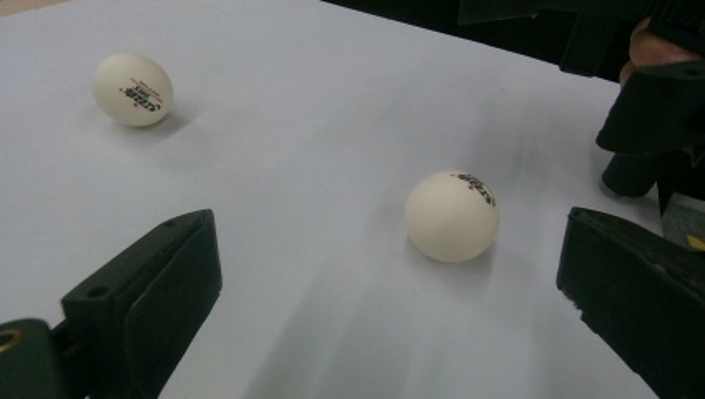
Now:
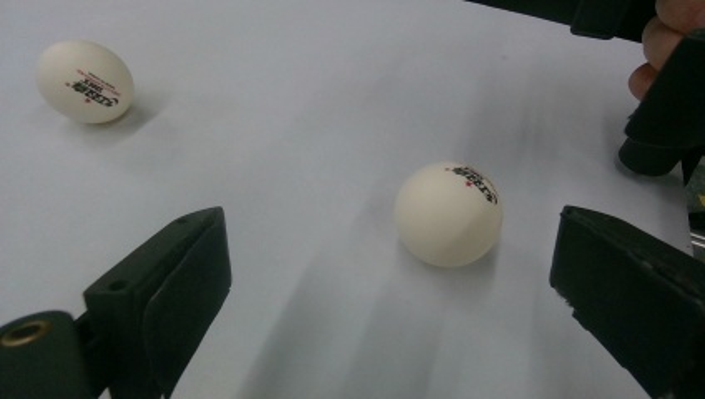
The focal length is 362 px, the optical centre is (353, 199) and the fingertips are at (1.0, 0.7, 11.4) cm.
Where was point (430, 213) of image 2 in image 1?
[437, 211]
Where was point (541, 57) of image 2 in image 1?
[535, 92]
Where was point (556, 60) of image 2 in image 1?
[548, 96]
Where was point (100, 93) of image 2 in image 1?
[147, 100]
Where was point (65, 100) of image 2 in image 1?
[116, 103]
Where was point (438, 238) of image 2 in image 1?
[443, 233]
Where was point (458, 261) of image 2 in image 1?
[459, 257]
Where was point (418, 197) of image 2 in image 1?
[425, 198]
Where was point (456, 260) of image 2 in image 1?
[458, 255]
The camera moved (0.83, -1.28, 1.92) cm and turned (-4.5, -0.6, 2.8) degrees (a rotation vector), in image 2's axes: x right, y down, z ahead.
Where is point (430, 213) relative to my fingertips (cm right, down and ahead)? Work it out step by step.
Same point in image 1: (437, 211)
Lens distortion: small
Corrected for the turn = (437, 211) rotated by (4.5, 0.6, -2.8) degrees = (441, 178)
Parallax in y = 178 - 213 = -35 px
Pixels from centre = 178 - 199 = -21 px
Depth = (focal length * move down - pixels from centre * move ahead) / parallax = (362 * (-1.28) - (-21) * 1.92) / (-35) = (-463.36 - (-40.32)) / (-35) = -423.04 / (-35) = 12.1 cm
Right of the camera = (x - centre x) * depth / focal length = (430 - 353) * 12.1 / 362 = 2.6 cm
Down from the camera = (y - centre y) * depth / focal length = (213 - 199) * 12.1 / 362 = 0.5 cm
From the fingertips = (right, down, depth) - fingertips = (2.6, 0.5, 12.1) - (1.0, 0.7, 11.4) = (1.6, -0.2, 0.7) cm
Between the fingers? maybe
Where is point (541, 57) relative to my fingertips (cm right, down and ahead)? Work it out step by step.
Same point in image 1: (535, 92)
Lens distortion: small
Corrected for the turn = (535, 92) rotated by (4.5, 0.6, -2.8) degrees = (539, 50)
Parallax in y = 50 - 57 = -7 px, too small to triangulate
Estimated depth ≈ 26.5 cm
Right of the camera ≈ 13.9 cm
Down from the camera ≈ -10.5 cm
From the fingertips = (right, down, depth) - fingertips = (13.9, -10.5, 26.5) - (1.0, 0.7, 11.4) = (12.9, -11.2, 15.1) cm
Between the fingers? no
